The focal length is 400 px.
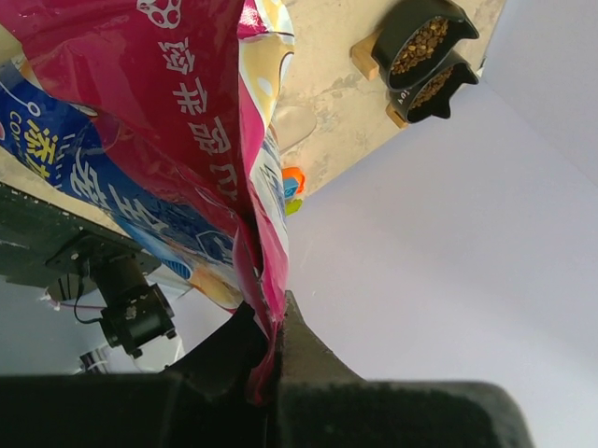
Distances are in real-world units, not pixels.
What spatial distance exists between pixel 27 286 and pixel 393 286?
2.009 ft

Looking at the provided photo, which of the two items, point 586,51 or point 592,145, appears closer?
point 586,51

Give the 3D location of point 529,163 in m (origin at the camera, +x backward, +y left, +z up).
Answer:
(-0.824, -0.473, 0.124)

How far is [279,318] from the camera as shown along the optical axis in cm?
10.5

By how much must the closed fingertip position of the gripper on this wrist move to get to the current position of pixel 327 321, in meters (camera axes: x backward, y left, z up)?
(-0.649, -0.066, -0.168)

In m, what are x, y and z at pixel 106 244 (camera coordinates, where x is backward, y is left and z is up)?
(-0.540, 0.262, -0.027)

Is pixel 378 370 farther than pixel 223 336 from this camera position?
Yes

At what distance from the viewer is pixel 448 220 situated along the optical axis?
816 mm

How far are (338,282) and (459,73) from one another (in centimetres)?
43.7

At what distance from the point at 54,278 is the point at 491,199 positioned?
78.4 centimetres

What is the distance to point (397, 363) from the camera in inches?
29.77

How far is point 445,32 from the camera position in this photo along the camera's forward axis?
543mm

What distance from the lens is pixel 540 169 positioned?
0.817 meters

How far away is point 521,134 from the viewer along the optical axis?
0.844 m

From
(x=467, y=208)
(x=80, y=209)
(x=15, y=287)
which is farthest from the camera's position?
(x=467, y=208)

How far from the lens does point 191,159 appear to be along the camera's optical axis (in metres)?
0.115

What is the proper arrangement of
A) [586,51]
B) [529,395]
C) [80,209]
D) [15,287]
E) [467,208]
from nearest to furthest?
1. [80,209]
2. [15,287]
3. [586,51]
4. [529,395]
5. [467,208]

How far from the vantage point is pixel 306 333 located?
3.86 inches

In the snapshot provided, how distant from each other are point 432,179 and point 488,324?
0.306 meters

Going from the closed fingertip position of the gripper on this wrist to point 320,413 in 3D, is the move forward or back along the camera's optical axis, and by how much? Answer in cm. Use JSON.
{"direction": "back", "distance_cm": 11.6}

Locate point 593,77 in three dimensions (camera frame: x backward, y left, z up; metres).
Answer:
(-0.646, -0.475, 0.236)

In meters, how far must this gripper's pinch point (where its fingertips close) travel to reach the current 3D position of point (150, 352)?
0.431

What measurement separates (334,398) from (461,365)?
80.5cm

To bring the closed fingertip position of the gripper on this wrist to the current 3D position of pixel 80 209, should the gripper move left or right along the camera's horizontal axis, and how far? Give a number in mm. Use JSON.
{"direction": "left", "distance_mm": 249}

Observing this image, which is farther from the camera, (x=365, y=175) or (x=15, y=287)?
(x=365, y=175)

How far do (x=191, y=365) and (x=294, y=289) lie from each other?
75.5 cm

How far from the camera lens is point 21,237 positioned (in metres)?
0.440
